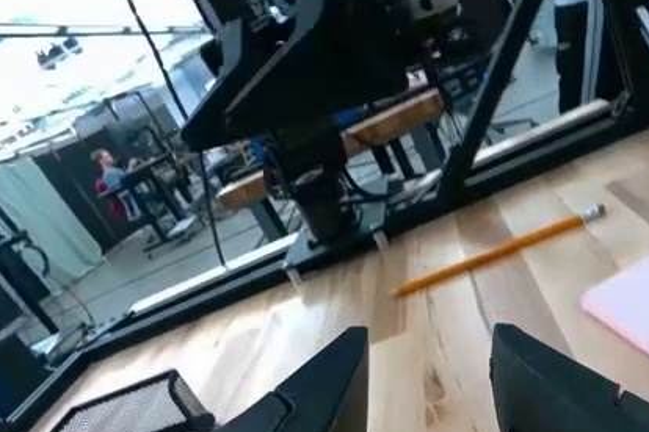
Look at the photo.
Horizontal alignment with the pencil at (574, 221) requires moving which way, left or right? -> right
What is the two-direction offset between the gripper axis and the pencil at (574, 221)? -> right 13 centimetres, down 5 centimetres
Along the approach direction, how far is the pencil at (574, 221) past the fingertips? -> around 30 centimetres
